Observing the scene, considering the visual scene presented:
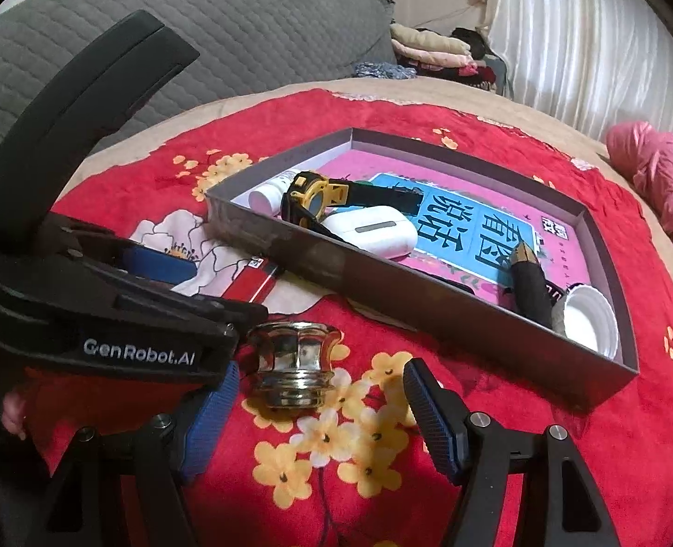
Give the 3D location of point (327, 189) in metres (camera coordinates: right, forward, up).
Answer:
(-0.006, 0.198, 0.060)

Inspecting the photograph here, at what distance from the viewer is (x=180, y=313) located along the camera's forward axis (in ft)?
0.26

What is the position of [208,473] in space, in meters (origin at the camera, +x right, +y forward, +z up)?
(-0.053, 0.089, -0.083)

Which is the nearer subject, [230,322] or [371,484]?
[371,484]

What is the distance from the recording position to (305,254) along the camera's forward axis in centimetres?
16.2

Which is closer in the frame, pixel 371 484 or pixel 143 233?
pixel 371 484

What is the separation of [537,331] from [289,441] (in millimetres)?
121

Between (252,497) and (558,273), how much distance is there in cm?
24.7

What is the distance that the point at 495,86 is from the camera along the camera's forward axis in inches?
67.91

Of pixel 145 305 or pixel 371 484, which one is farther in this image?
pixel 371 484

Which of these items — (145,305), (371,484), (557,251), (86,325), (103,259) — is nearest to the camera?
(86,325)

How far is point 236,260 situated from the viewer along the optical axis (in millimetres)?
184

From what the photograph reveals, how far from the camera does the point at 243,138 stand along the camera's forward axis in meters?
0.36

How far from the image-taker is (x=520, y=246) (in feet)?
0.54

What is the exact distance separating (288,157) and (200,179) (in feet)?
0.34

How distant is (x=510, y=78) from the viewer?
1.73m

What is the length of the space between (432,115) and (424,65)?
141.4 centimetres

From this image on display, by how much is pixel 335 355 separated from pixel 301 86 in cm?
91.2

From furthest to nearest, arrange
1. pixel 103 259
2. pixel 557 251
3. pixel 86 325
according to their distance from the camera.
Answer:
1. pixel 557 251
2. pixel 103 259
3. pixel 86 325

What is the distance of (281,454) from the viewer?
102 millimetres

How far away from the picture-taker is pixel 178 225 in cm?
20.6

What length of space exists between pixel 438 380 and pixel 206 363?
0.10 m

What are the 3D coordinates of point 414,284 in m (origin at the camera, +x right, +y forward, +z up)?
(0.037, 0.131, -0.005)
